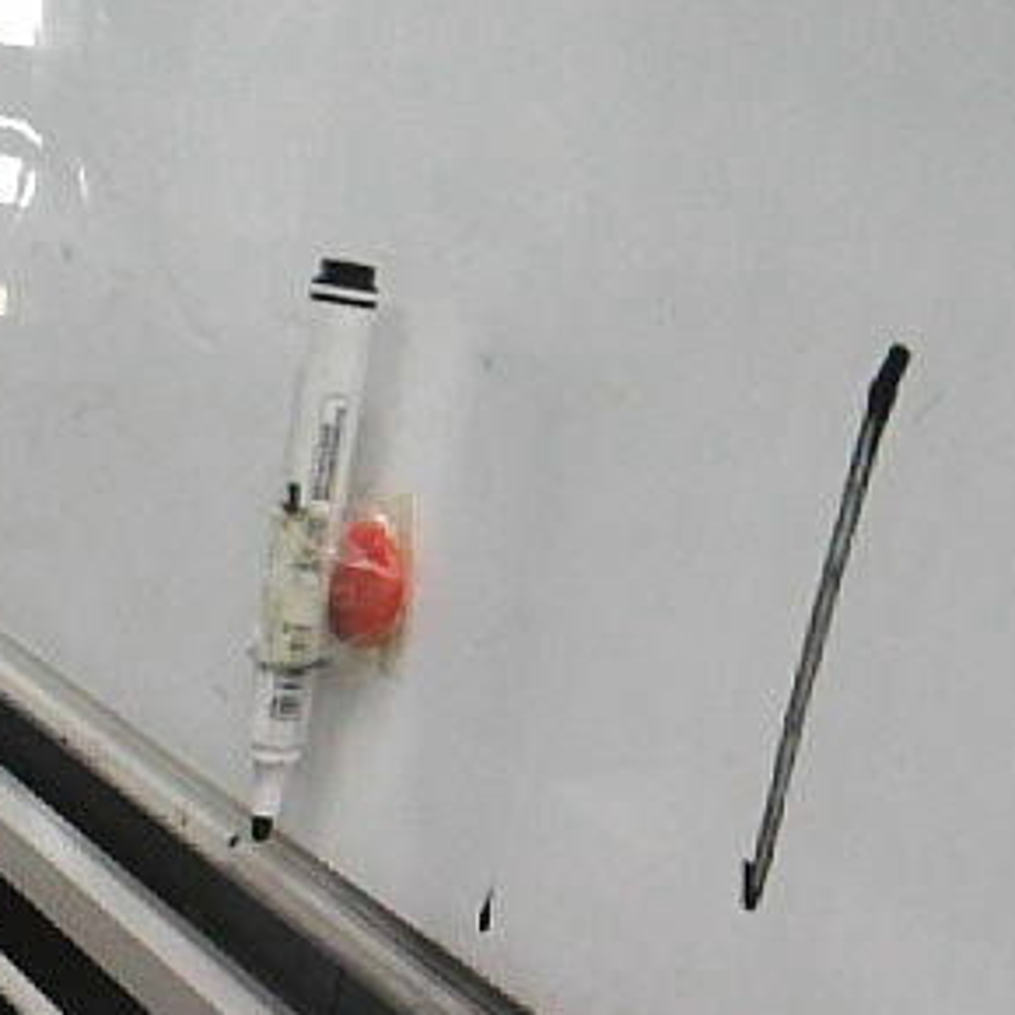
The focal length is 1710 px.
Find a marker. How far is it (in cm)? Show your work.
Pixel: (344, 295)
Edge pixels: (264, 839), (346, 264)
Size in the image = √((346 − 264)² + (839 − 264)²) = 581 px
True size ≈ 13.3 cm
Depth = focal length × true size ÷ size in the image = 1710 × 13.3 ÷ 581 = 39.1 cm
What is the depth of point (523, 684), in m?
0.365
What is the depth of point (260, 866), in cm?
43.9
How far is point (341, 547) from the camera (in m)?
0.390
